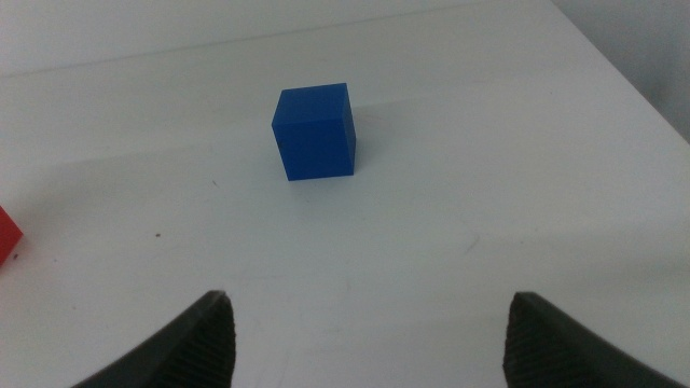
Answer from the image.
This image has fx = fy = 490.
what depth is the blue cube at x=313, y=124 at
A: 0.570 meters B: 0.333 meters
B: 0.333 meters
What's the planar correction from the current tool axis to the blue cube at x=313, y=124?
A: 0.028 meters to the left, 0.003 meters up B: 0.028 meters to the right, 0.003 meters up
A: 0.028 meters to the left, 0.003 meters up
